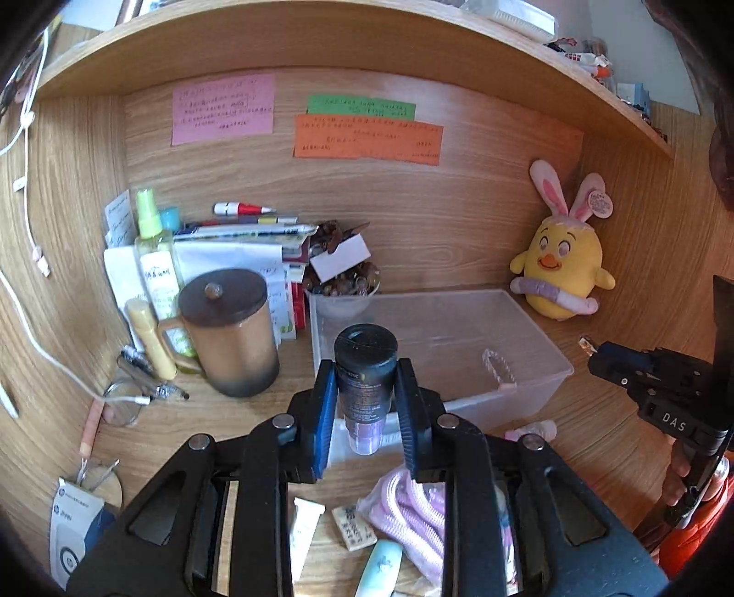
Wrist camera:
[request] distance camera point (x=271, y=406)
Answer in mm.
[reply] That's 268 mm.
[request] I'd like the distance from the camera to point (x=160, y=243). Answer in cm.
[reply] Estimated at 20.3 cm.
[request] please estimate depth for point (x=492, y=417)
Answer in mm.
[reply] 237 mm.
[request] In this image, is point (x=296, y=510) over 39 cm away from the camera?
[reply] No.
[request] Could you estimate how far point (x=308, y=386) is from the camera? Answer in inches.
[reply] It's about 11.7 in away.
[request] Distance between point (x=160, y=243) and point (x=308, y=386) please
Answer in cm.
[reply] Somewhere around 21.3 cm.
